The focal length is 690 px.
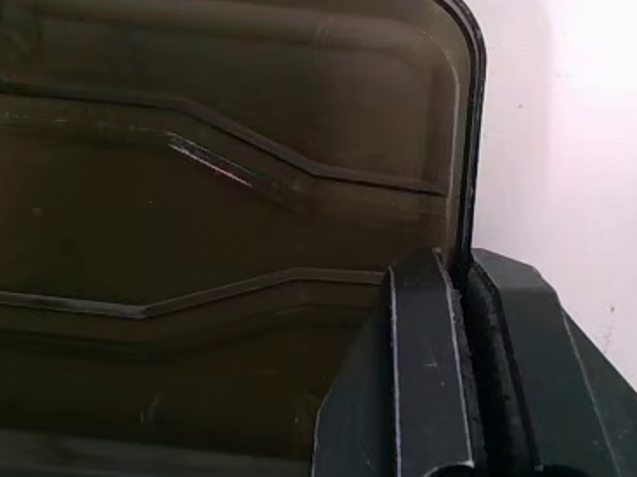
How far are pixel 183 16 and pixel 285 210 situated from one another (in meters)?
0.04

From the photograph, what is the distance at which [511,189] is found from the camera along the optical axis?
0.10m

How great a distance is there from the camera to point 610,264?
106 mm

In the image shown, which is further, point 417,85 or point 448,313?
point 417,85

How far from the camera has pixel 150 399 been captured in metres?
0.10

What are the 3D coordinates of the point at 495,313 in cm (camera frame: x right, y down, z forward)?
(1.9, 0.8, 7.3)

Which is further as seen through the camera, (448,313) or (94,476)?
(94,476)

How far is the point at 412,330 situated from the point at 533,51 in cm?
6.1

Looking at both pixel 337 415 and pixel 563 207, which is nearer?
pixel 337 415

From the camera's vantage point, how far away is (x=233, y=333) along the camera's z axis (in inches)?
4.05

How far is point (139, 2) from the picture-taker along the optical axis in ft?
0.36

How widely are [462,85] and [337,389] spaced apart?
0.199 feet

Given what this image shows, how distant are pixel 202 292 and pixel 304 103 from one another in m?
0.03

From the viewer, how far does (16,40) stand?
11.2 cm

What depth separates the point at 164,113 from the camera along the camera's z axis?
0.357ft

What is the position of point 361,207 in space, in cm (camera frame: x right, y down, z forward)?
(0.7, -0.5, 10.6)

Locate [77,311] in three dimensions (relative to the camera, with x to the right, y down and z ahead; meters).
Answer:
(-0.036, 0.011, 0.105)

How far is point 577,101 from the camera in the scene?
108 millimetres

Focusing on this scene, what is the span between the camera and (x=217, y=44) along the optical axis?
0.11m

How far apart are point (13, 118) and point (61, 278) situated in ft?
0.09

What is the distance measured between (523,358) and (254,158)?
0.06m
